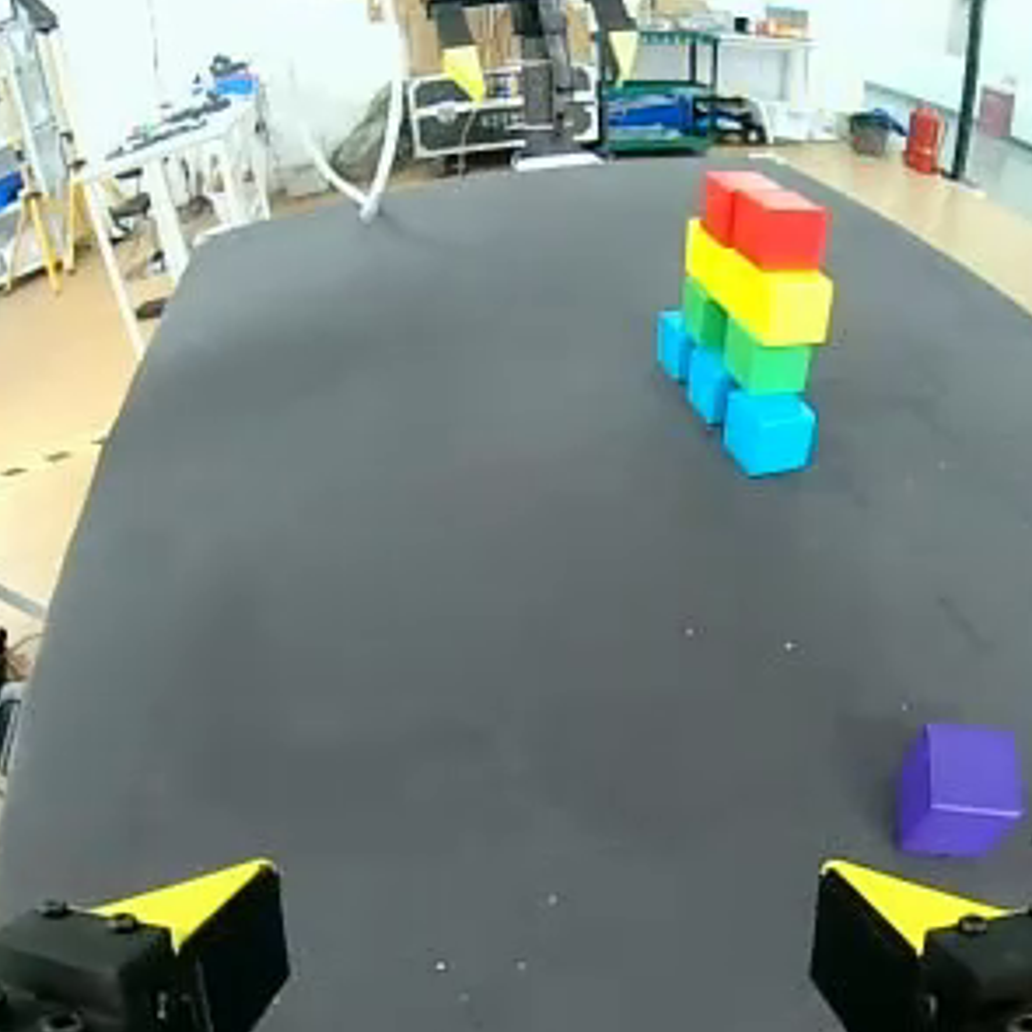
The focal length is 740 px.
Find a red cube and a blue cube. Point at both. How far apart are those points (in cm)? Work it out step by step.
Red cube: pixel (781, 229), depth ~ 27.1 cm
Blue cube: pixel (767, 428), depth ~ 31.4 cm
Gap in the image plane ~ 7.9 cm
Depth gap = 31.4 - 27.1 = 4.3 cm
Distance = sqrt(gap in the image plane**2 + depth gap**2) = sqrt(7.9**2 + 4.3**2) = 9.0 cm
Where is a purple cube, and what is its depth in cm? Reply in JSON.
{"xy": [960, 795], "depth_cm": 18.3}
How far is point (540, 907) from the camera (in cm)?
20.1
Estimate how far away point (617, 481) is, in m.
0.329
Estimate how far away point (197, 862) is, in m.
0.210
